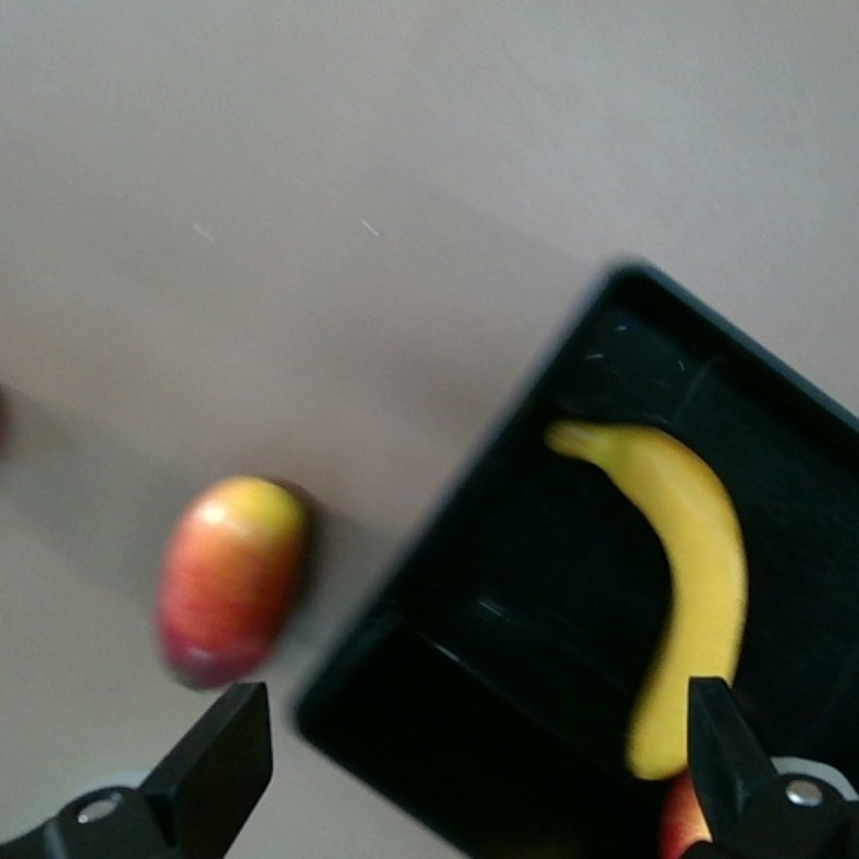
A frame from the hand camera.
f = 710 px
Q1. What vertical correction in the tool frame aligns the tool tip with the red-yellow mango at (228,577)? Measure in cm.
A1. In the gripper frame, the vertical correction needed to align with the red-yellow mango at (228,577) is 2.8cm down.

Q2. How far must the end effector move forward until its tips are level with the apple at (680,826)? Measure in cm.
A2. The forward offset of the apple at (680,826) from the gripper's fingertips along the tool axis is 16.9cm.

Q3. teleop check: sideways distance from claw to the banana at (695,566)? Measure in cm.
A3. Taken left-right from the claw, the banana at (695,566) is located 8.7cm right.

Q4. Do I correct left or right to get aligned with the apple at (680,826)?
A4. From the hand's current position, the apple at (680,826) is to the right.

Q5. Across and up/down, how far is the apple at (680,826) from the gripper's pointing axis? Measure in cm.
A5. Aligning the claw with the apple at (680,826) in the gripper's own frame takes 8.5cm right and 14.9cm down.

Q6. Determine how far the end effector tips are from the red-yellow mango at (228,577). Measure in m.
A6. From the end effector fingertips to the red-yellow mango at (228,577) it is 0.229m.

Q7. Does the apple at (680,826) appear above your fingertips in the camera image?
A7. No.

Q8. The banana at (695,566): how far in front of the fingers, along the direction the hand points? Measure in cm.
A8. Only counting the approach direction, the banana at (695,566) is forward of the fingertip plane by 16.2cm.

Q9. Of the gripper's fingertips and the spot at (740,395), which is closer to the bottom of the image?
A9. The gripper's fingertips are closer to the bottom edge than the spot at (740,395).

